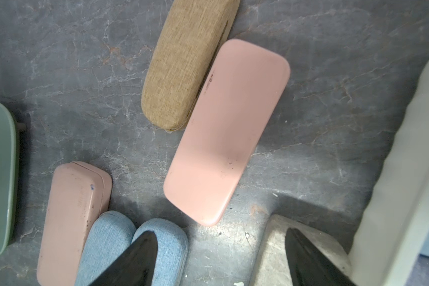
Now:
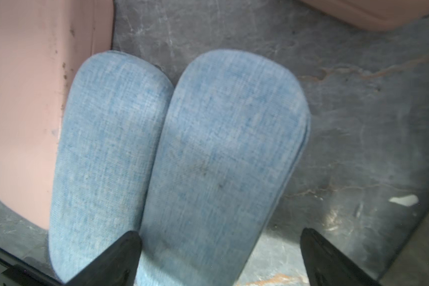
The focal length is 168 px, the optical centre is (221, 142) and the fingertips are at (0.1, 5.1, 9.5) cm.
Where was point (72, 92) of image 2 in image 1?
[90, 234]
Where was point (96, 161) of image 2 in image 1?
[97, 269]
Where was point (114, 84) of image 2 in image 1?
[107, 235]
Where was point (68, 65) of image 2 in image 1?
[89, 220]
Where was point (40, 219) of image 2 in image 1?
out of view
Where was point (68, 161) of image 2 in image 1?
[85, 268]
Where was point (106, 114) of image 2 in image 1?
[103, 248]
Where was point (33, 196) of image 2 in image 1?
[61, 281]
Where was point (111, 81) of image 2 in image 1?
[106, 233]
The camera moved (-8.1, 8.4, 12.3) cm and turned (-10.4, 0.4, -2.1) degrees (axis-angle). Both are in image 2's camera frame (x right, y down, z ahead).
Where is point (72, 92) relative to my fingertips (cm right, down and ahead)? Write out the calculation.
Same point in image 1: (90, 234)
Lens distortion: small, but non-square pixels can throw off triangulation
Estimated depth ≈ 8.9 cm
Right of the camera ≈ -7.9 cm
Down from the camera ≈ -2.5 cm
From the fingertips = (right, down, depth) - fingertips = (-7.9, -2.5, 8.9) - (0.1, 5.1, 9.5) = (-8.0, -7.6, -0.6) cm
Between the fingers? no
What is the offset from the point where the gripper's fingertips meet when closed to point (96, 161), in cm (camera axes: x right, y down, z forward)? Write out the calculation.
Same point in image 1: (97, 269)
Lens distortion: small, but non-square pixels can throw off triangulation
Estimated depth ≈ 8.7 cm
Right of the camera = (x - centre x) × depth / focal length = (96 - 221) × 8.7 / 168 = -6.5 cm
Down from the camera = (y - centre y) × depth / focal length = (161 - 142) × 8.7 / 168 = 1.0 cm
From the fingertips = (right, down, depth) - fingertips = (-6.5, 1.0, 8.7) - (0.1, 5.1, 9.5) = (-6.6, -4.1, -0.8) cm
Between the fingers? no
